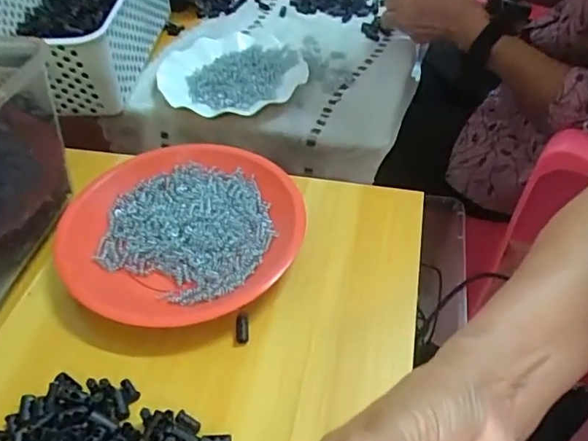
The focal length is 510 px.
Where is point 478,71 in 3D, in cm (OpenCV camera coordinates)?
(29.4, -23.6, 81.6)

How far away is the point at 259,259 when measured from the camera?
41.4 cm

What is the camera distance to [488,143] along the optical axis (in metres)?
0.668

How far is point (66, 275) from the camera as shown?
1.256 ft

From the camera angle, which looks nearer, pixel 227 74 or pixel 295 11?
pixel 227 74

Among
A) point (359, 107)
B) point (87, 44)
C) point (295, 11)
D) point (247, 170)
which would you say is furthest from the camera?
point (295, 11)

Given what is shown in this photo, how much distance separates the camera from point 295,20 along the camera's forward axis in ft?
2.559

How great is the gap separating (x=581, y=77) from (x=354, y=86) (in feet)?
0.839

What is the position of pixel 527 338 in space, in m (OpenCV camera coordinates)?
(0.127, 0.065, 0.279)

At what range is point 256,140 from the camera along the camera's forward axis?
617 millimetres

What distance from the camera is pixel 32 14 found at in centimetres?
73.0

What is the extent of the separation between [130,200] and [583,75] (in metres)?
0.494

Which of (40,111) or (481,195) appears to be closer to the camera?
(40,111)

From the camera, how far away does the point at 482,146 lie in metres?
0.670

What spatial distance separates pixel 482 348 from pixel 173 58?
1.863ft

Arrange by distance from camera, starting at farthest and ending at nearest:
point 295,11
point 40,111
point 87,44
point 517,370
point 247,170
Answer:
point 295,11 → point 87,44 → point 247,170 → point 40,111 → point 517,370

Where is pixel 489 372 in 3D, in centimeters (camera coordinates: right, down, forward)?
(9.8, 7.7, 25.8)

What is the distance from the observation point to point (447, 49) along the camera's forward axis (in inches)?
30.55

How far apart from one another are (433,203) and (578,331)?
0.445 meters

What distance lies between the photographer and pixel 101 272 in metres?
0.405

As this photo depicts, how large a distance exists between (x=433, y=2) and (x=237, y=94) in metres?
0.273

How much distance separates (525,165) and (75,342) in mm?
547

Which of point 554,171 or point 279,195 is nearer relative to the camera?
point 279,195
